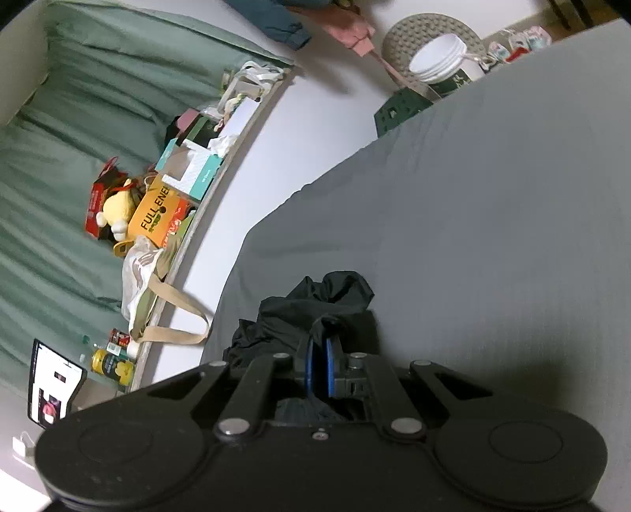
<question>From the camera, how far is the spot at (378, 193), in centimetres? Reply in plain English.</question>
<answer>From the viewpoint of this photo, the spot at (378, 193) is 31.4 cm away.</answer>
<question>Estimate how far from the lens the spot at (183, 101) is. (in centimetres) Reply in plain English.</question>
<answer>Looking through the camera, the spot at (183, 101) is about 108.6 cm away.</answer>
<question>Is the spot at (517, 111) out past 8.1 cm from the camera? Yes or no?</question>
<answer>yes</answer>
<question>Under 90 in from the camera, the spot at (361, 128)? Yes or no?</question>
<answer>yes</answer>
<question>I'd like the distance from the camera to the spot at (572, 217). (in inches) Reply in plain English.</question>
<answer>Relative to the camera, the spot at (572, 217) sits at a depth of 5.1 in.</answer>
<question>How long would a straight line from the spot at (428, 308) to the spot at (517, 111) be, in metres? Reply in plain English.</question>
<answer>The actual distance between the spot at (428, 308) and the spot at (517, 111) is close to 0.186 m.</answer>
